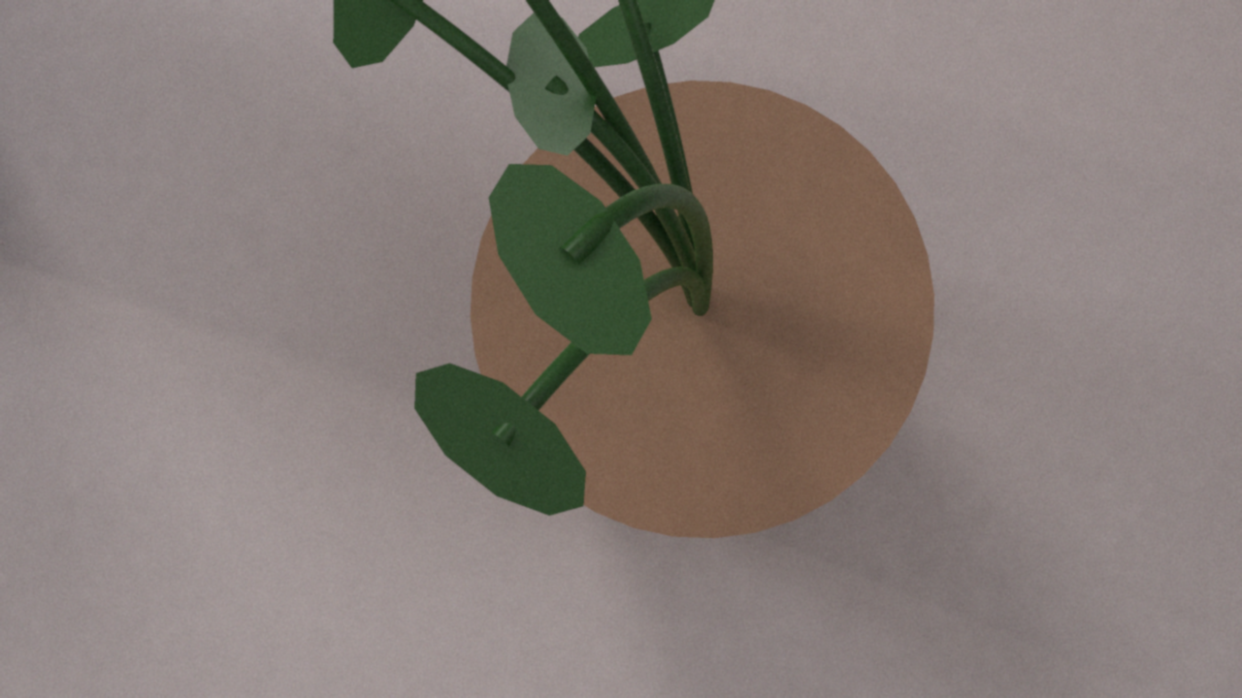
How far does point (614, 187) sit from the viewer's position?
0.458 meters

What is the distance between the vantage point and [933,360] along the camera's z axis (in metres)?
0.639

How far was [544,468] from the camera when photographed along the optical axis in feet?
1.188

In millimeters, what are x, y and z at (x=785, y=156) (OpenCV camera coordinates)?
(43, -50, 538)

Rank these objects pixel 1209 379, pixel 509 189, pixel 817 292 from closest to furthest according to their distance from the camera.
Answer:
pixel 509 189 → pixel 817 292 → pixel 1209 379

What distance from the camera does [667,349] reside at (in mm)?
532

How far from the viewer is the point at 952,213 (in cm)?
64.5

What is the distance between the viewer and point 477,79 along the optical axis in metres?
0.653

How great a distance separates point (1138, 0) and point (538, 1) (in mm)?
305

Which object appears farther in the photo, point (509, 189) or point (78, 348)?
point (78, 348)

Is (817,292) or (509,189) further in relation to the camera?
(817,292)

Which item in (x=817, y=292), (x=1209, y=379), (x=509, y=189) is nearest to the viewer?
(x=509, y=189)

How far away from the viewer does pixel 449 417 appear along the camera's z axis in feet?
1.191

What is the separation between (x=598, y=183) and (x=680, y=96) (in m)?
0.032

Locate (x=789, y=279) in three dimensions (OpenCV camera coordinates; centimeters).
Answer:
(4.3, -1.8, 53.4)

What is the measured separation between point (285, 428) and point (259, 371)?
0.019m

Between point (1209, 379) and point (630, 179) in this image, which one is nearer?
point (630, 179)

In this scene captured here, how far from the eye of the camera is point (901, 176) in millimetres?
647

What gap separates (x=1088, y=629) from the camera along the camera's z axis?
62.7 centimetres

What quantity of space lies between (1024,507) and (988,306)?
63mm

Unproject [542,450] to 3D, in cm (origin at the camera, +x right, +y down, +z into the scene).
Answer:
(-1.4, 1.8, 36.1)

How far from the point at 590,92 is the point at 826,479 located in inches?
5.60

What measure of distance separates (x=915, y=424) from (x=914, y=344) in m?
0.109
